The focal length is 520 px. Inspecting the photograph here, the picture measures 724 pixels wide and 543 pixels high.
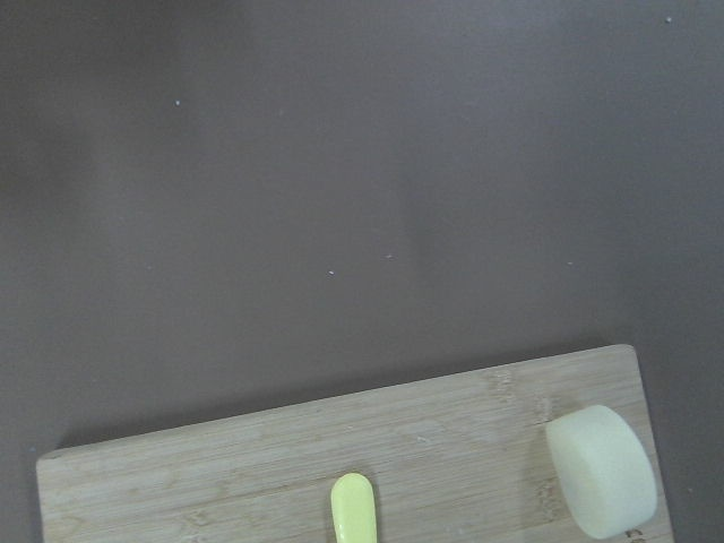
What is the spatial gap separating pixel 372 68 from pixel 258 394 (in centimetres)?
20.8

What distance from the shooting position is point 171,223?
0.979 feet

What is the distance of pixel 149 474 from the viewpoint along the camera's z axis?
26.5cm

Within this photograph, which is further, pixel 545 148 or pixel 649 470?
pixel 545 148

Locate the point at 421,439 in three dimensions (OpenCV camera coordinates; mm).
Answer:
(32, 90, 285)

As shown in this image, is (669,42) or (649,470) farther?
(669,42)

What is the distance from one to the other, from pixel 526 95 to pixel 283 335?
216 millimetres

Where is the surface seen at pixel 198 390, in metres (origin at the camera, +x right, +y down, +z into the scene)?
(-0.090, 0.064, 0.288)

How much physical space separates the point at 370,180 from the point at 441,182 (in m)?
0.04

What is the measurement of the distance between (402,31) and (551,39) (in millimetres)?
100

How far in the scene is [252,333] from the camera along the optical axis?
11.68 inches

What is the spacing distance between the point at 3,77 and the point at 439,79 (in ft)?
0.84

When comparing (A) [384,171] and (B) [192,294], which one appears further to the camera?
(A) [384,171]

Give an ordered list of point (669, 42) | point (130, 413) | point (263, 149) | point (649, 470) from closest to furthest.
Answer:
point (649, 470) → point (130, 413) → point (263, 149) → point (669, 42)

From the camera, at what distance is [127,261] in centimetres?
29.3

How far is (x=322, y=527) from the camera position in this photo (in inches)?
10.68

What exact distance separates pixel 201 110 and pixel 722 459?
38.2 cm

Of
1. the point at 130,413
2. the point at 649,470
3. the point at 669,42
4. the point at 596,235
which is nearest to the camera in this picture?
the point at 649,470

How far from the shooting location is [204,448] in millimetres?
270

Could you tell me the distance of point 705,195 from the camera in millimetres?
346

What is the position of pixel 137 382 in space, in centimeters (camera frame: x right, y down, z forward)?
(-12.2, 5.9, 28.5)

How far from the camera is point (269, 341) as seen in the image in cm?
29.7

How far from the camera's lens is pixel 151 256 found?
295 millimetres
